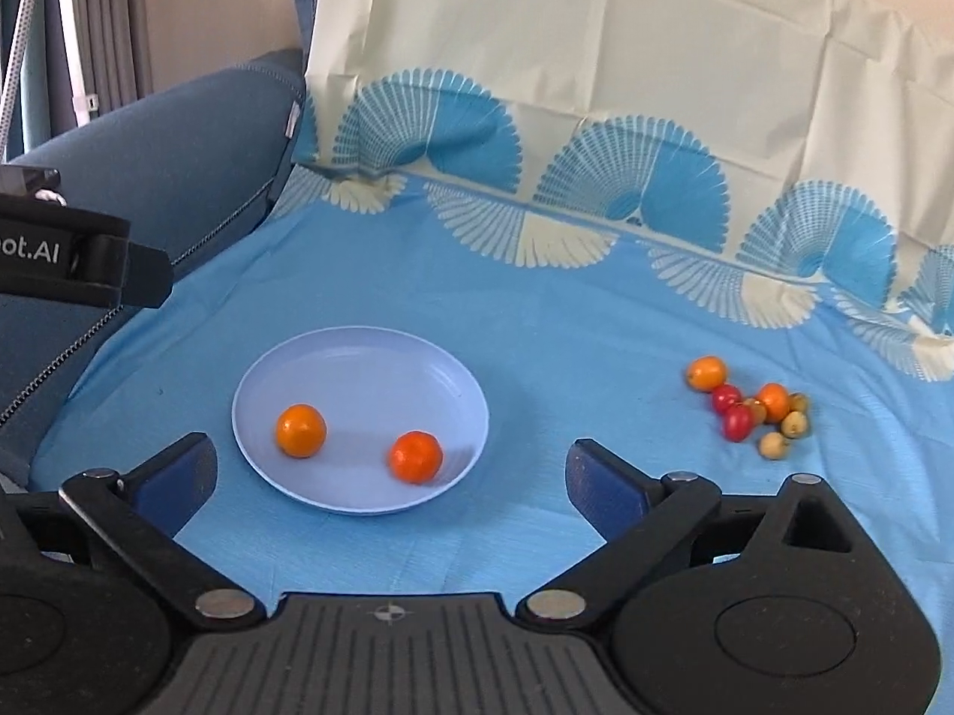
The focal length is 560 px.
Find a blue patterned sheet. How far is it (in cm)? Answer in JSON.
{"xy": [579, 346], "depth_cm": 52.6}
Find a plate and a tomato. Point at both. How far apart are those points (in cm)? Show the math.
Plate: at (379, 383), depth: about 46.6 cm
Tomato: at (416, 458), depth: about 38.2 cm
Offset across the image: about 5.0 cm
Depth offset = 46.6 - 38.2 = 8.4 cm
Distance = sqrt(offset across the image^2 + depth offset^2) = sqrt(5.0^2 + 8.4^2) = 9.8 cm
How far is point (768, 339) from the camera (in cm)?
53.7
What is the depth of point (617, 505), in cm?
10.3
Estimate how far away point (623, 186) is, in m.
0.68
